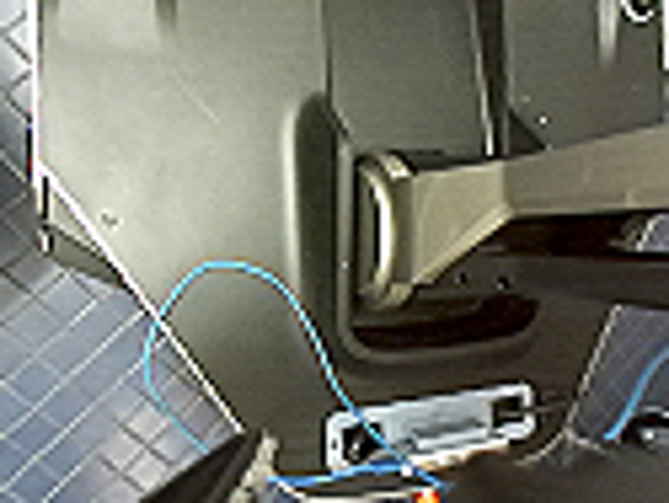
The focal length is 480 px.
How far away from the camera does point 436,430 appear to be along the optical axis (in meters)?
0.43

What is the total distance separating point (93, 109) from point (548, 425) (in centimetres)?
50.8

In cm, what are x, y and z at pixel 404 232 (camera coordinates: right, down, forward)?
(4.7, -1.3, 33.1)

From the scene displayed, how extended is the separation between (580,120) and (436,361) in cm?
30.4

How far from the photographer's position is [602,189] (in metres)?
0.21

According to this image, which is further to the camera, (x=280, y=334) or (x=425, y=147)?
(x=425, y=147)

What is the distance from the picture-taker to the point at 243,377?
38.4cm

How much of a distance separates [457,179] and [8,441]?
67.6 cm

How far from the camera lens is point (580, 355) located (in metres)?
0.51

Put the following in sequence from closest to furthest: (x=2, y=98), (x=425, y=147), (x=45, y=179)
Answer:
(x=45, y=179)
(x=425, y=147)
(x=2, y=98)

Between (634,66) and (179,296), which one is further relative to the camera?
(634,66)

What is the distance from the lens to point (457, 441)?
423 mm

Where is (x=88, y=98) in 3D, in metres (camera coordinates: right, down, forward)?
(-0.182, -0.113, 0.352)

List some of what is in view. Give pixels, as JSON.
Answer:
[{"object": "loose blue cable", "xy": [232, 264]}]

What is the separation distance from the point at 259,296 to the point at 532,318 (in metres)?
0.26

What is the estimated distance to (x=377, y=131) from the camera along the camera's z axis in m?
0.47

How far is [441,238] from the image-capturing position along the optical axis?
0.30 meters

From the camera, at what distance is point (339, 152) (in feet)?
1.23
